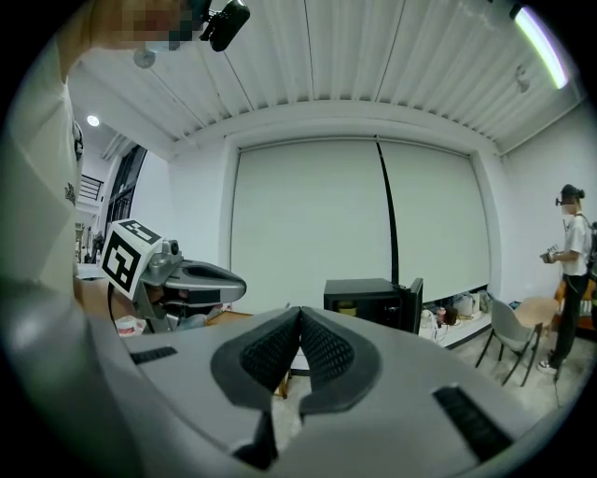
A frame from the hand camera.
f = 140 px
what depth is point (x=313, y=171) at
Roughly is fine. Point (x=313, y=171) sits 5 ft from the camera.
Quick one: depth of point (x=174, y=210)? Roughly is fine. From the viewpoint of this photo, point (x=174, y=210) is 5 ft away.
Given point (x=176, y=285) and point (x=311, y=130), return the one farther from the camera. Of point (x=176, y=285) and point (x=311, y=130), the more distant from the viewpoint is point (x=311, y=130).
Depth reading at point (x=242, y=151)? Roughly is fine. Point (x=242, y=151) is at a depth of 5 ft.
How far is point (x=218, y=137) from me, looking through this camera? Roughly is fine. Point (x=218, y=137) lies at roughly 5 ft from the camera.
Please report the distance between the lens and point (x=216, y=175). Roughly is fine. Point (x=216, y=175) is at a depth of 5 ft.
